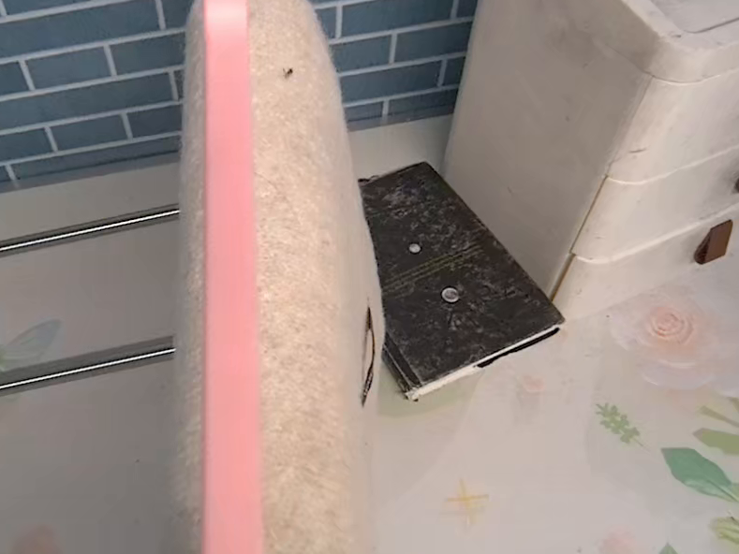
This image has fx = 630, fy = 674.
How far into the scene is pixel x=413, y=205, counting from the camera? 661 millimetres
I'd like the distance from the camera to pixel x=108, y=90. 670 millimetres
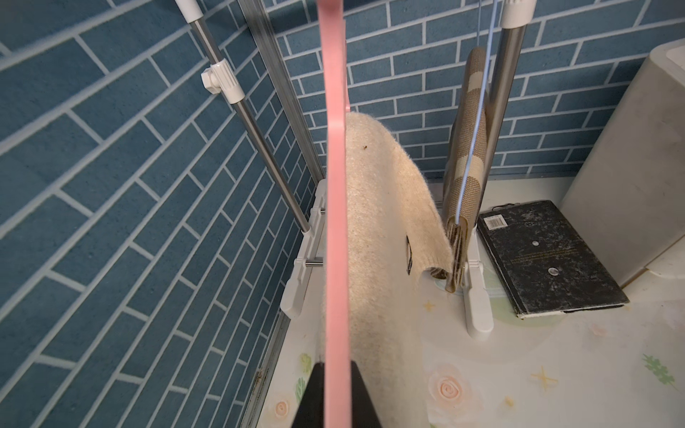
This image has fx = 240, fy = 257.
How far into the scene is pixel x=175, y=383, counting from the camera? 359 millimetres
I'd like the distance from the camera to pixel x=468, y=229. 315 millimetres
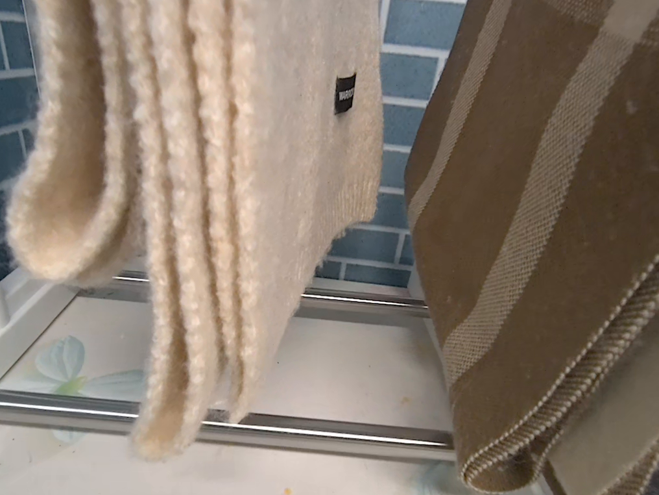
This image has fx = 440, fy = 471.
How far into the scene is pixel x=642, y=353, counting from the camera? 147 millimetres
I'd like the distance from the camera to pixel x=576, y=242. 173 millimetres
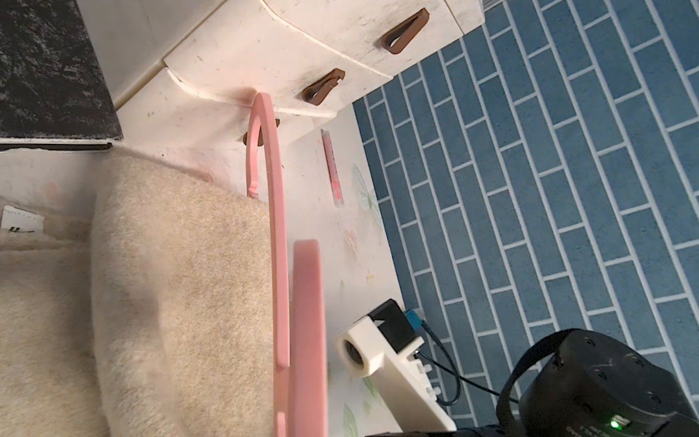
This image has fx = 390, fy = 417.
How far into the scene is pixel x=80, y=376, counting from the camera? 193 millimetres
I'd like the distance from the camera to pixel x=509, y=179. 702 millimetres
